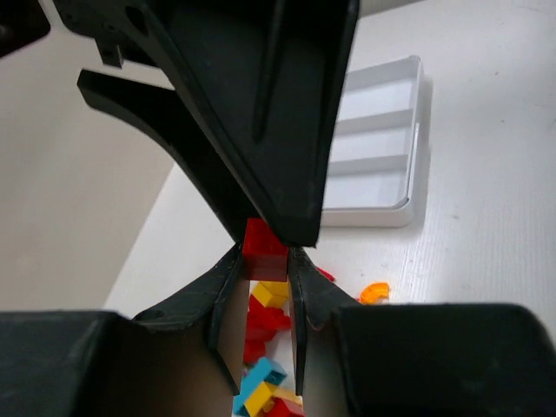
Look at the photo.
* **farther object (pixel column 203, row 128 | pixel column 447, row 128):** pixel column 447, row 128
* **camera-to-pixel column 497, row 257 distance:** 36.3 centimeters
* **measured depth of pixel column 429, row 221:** 41.8 centimeters
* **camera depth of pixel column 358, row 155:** 51.6 centimeters
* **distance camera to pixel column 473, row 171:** 42.2 centimeters
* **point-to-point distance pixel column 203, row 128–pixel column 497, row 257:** 37.3 centimeters
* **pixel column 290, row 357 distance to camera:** 41.8 centimeters
